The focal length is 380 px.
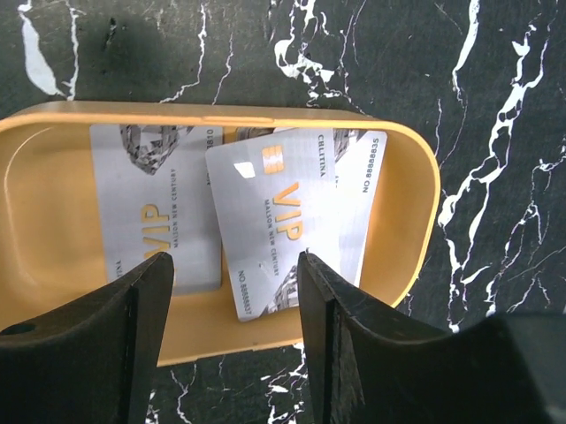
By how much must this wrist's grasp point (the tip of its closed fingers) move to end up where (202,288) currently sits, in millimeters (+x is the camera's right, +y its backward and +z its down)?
(-21, -42, 19)

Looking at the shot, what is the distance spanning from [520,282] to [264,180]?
242 mm

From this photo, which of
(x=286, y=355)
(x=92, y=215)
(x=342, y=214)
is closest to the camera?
(x=92, y=215)

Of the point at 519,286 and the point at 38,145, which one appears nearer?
the point at 38,145

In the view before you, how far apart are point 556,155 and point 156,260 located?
26.0 centimetres

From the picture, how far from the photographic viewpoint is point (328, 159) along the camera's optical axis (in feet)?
0.538

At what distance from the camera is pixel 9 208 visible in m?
0.142

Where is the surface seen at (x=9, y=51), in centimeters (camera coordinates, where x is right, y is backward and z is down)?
(-9.9, -13.1, -5.8)

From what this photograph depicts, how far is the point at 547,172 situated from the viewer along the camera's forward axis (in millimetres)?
262

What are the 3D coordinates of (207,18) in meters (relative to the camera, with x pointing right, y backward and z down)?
(-0.030, -0.152, -0.078)

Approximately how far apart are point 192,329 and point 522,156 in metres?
0.221

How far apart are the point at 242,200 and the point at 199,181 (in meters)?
0.025

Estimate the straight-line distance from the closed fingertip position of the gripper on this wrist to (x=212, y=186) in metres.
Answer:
0.030

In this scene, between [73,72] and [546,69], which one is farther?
[546,69]

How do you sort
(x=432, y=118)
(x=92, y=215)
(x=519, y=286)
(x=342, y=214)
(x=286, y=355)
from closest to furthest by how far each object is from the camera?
(x=92, y=215) < (x=342, y=214) < (x=432, y=118) < (x=286, y=355) < (x=519, y=286)

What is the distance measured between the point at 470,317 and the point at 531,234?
0.073 m

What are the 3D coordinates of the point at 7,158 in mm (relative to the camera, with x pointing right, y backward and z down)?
(-103, -135, -20)

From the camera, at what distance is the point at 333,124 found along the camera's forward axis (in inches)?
5.52

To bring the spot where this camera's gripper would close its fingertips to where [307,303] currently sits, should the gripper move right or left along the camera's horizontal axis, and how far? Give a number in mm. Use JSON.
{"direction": "right", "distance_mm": 27}

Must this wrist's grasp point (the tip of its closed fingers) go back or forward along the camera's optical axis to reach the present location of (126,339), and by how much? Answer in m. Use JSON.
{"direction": "back", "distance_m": 0.060}

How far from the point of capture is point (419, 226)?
0.183m

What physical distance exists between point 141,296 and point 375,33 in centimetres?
15.6

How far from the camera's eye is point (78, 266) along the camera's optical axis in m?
0.163

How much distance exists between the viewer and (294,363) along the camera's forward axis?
245 millimetres

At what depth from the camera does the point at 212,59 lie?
0.521ft

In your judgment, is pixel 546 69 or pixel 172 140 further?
pixel 546 69

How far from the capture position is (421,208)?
18.0 centimetres
